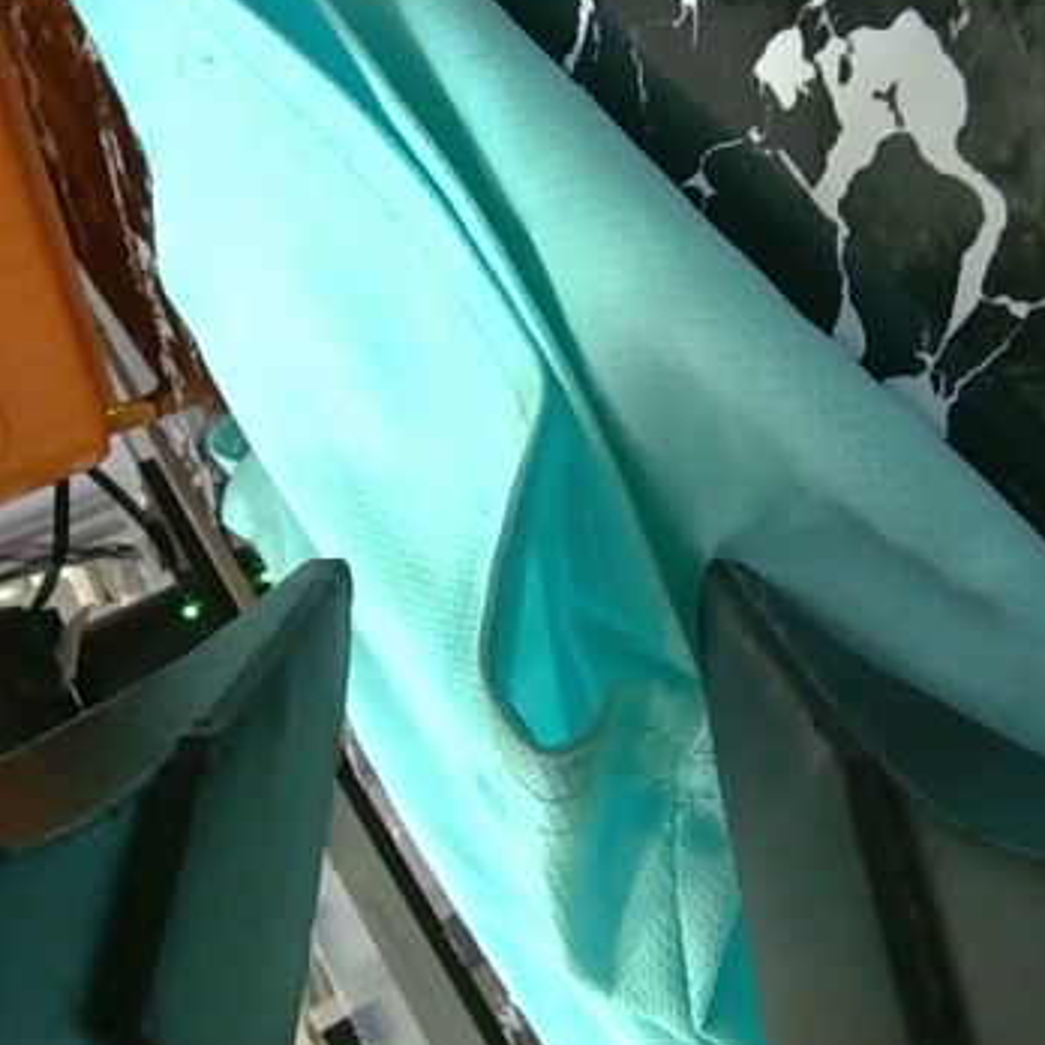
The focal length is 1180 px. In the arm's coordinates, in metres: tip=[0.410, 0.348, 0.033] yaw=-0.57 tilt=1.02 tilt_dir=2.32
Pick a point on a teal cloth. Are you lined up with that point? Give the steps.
Teal cloth: at (514, 385)
Spot straight below the gripper: (523, 580)
Error right in the image ≈ -0.009 m
Error up in the image ≈ 0.023 m
Image right, in the arm's axes = (cos(yaw), sin(yaw)) = (cos(-0.57), sin(-0.57)) = (0.842, -0.540)
Image up, in the arm's axes = (-sin(yaw), cos(yaw)) = (0.540, 0.842)
Move = error right × image right + error up × image up = -0.009 × (0.842, -0.540) + 0.023 × (0.540, 0.842) = (0.005, 0.024) m
New position = tip + move = (0.410, 0.348) + (0.005, 0.024) = (0.415, 0.372) m
Length of the move = √(0.005² + 0.024²) = 0.025 m
Lined up (within 0.02 m)? 0.025 ≥ 0.02, so no
